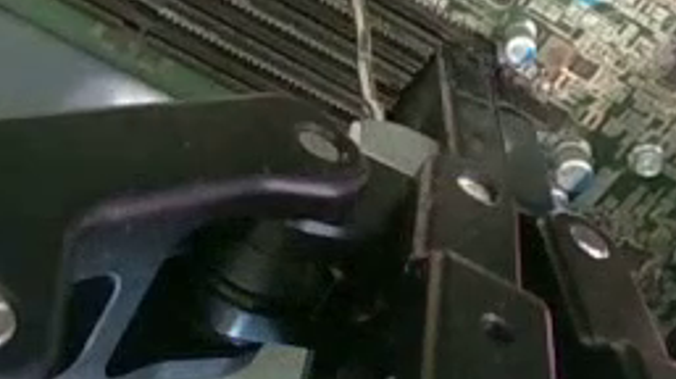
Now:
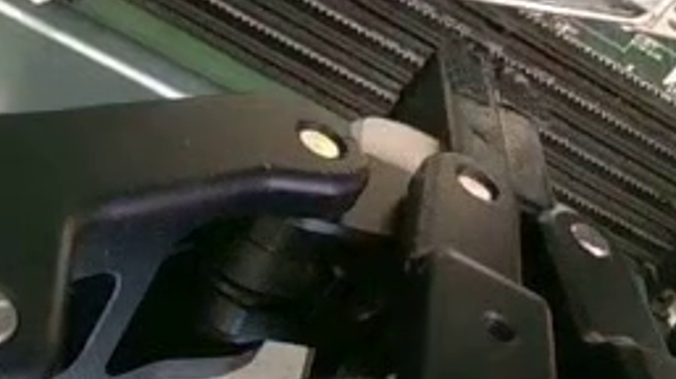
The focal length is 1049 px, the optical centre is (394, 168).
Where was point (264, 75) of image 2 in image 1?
out of view
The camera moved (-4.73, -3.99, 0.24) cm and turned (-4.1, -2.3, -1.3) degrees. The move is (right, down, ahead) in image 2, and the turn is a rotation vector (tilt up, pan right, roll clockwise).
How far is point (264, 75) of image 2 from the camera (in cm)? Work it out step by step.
In image 1: out of view, so can't triangulate
Depth ≈ 20.6 cm
